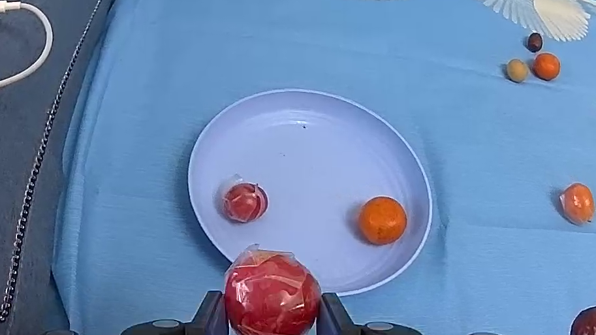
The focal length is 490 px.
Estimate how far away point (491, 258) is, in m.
0.385
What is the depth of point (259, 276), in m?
0.143
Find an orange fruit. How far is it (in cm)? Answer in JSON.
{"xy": [381, 219], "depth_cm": 36.3}
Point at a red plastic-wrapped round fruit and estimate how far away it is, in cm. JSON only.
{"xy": [273, 296], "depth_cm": 13.9}
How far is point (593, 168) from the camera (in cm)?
47.0
